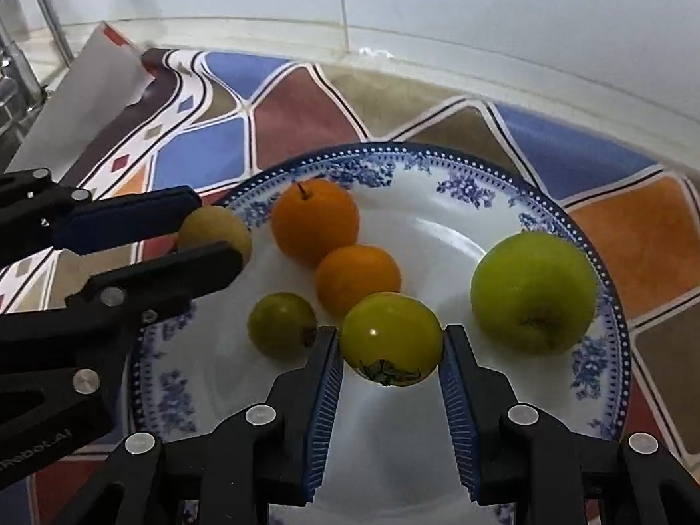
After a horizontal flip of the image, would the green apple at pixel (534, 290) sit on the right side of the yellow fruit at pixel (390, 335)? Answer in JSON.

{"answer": "no"}

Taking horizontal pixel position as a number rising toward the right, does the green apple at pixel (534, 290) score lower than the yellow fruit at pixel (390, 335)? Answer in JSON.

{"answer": "no"}

